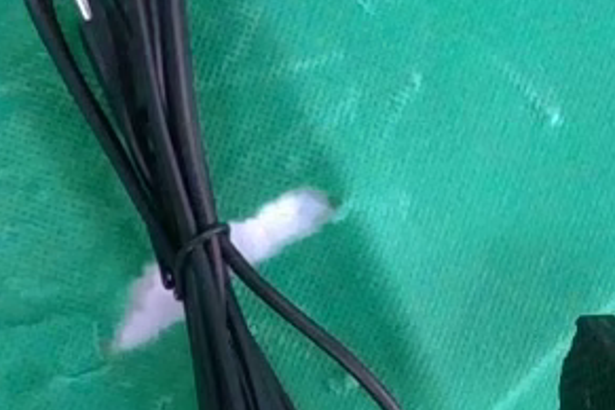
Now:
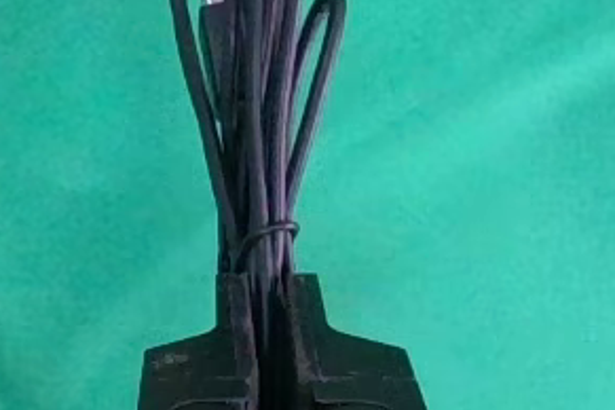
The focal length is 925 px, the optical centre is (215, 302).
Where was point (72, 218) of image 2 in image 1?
[526, 169]
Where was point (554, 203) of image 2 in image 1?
out of view
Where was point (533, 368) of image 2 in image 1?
out of view
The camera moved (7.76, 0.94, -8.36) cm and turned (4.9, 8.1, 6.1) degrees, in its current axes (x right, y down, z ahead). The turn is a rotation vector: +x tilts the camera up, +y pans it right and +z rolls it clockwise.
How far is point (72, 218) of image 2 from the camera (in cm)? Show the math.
Same point in image 1: (526, 169)
Lens distortion: small
With the camera's turn undone = (526, 169) rotated by (-4.9, -8.1, -6.1) degrees = (373, 228)
Parallax in x = 373 - 72 = 301 px
Pixels from centre = 373 - 215 = 158 px
Depth = (focal length · move right - pixels from centre · move ahead) / parallax = (925 · 7.76 - 158 · (-8.36)) / 301 = (7178 - (-1320.88)) / 301 = 8498.88 / 301 = 28.2 cm
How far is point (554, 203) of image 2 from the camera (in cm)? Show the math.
Same point in image 1: out of view, so can't triangulate
Depth ≈ 31.4 cm
